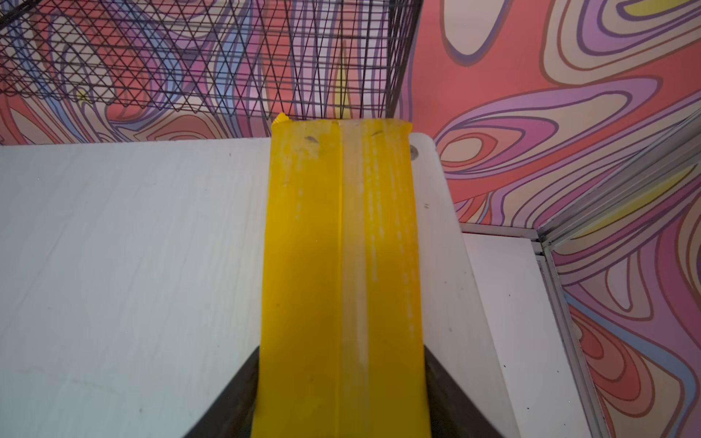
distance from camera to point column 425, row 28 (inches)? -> Approx. 11.0 in
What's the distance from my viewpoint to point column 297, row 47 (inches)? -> Approx. 12.6 in
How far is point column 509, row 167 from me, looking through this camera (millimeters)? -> Approx. 427 mm
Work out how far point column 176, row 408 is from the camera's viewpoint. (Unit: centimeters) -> Approx. 10.0 cm
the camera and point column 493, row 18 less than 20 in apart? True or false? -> True
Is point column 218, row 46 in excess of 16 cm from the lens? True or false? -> True
